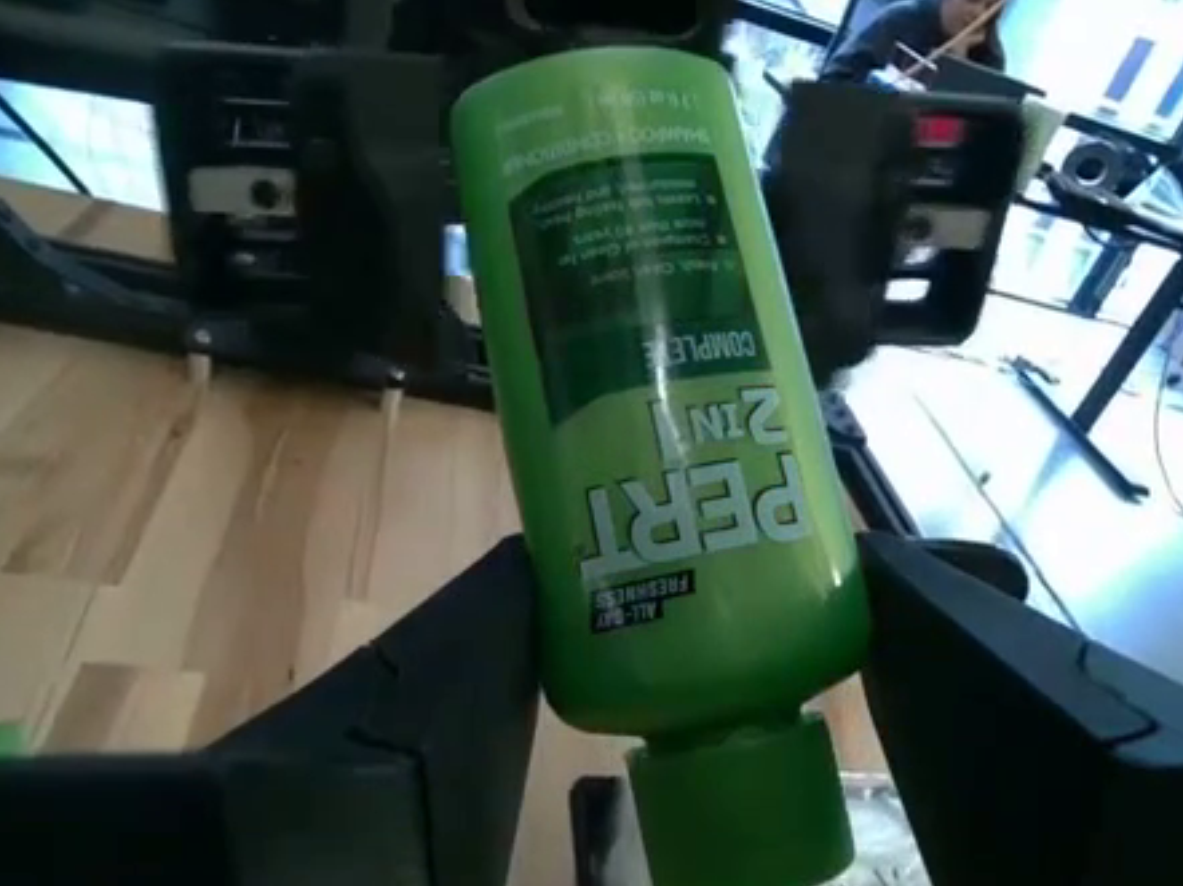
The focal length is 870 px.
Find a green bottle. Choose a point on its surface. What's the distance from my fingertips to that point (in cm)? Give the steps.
Where the fingertips would meet: pixel (711, 563), depth: about 10.9 cm
Green bottle: pixel (678, 491), depth: about 9.2 cm
Ahead = object depth - fingertip depth = 9.2 - 10.9 = -1.7 cm
Right of the fingertips: about -0.5 cm
Down from the fingertips: about -1.0 cm
Straight-line distance = sqrt(ahead^2 + right^2 + down^2) = sqrt((-1.7)^2 + (-0.5)^2 + (-1.0)^2) = 2.0 cm
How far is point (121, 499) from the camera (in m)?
0.395
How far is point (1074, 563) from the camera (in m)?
2.317
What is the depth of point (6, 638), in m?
0.321
